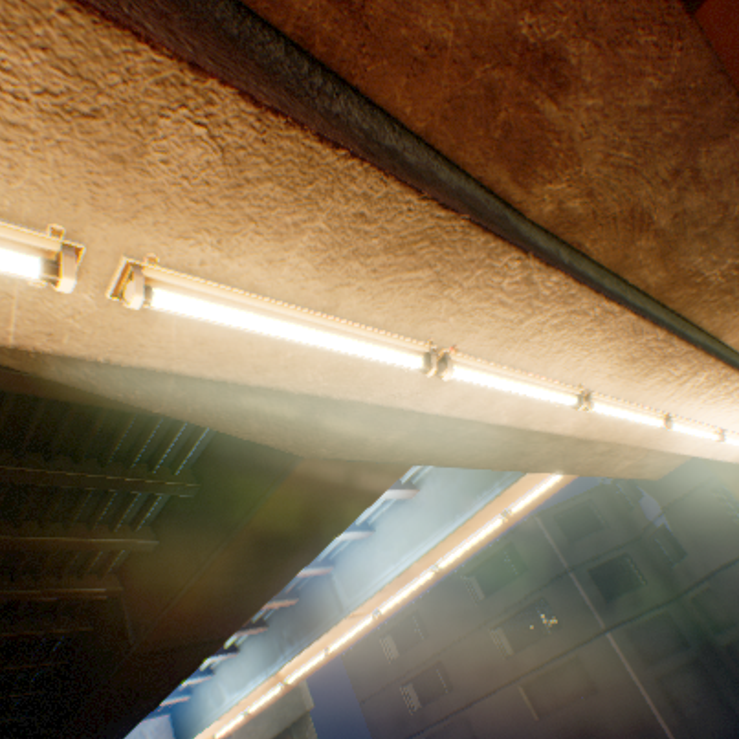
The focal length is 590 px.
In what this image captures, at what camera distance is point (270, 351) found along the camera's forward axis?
351cm

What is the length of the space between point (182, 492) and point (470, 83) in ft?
24.6

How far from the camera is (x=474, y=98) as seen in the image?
3.89m

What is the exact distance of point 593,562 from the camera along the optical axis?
2625cm

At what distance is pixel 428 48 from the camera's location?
3.66m

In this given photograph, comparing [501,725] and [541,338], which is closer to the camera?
[541,338]

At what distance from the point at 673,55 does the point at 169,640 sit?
11.2 metres

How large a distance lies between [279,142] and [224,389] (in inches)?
111

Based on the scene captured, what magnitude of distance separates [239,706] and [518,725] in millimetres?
15930

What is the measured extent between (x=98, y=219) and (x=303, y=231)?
3.02ft

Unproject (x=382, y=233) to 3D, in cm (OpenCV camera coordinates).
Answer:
(7, -68, 320)

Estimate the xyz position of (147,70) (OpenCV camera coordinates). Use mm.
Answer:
(-773, -1016, 2213)

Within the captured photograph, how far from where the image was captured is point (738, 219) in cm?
572

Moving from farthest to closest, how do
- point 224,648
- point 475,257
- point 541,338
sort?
point 224,648 > point 541,338 > point 475,257

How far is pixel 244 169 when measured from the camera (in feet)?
8.61

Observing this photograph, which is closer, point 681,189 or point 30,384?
point 681,189

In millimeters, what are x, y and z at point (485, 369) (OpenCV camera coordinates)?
(898, 28, 4622)

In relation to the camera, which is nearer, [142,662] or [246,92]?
[246,92]

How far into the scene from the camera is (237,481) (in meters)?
8.58

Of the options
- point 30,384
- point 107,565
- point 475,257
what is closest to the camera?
point 475,257

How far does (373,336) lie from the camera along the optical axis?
373 cm

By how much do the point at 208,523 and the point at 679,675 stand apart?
77.8 ft

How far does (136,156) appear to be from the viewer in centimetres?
240
